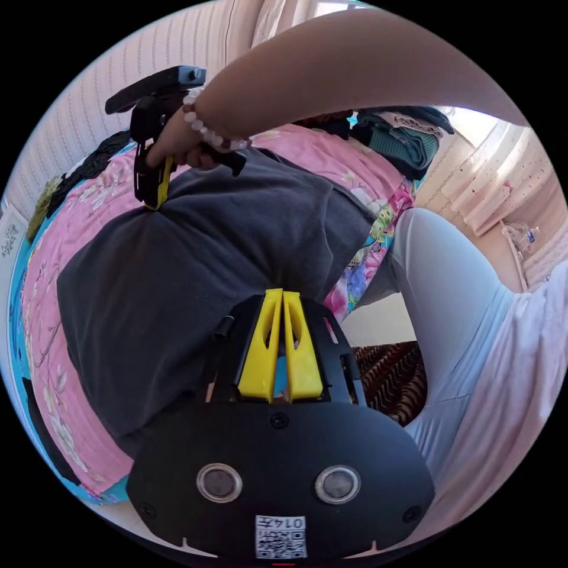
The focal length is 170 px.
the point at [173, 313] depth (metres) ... 0.145
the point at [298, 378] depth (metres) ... 0.065
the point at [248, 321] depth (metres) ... 0.090
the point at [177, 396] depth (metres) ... 0.125
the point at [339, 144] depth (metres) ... 0.328
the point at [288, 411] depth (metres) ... 0.048
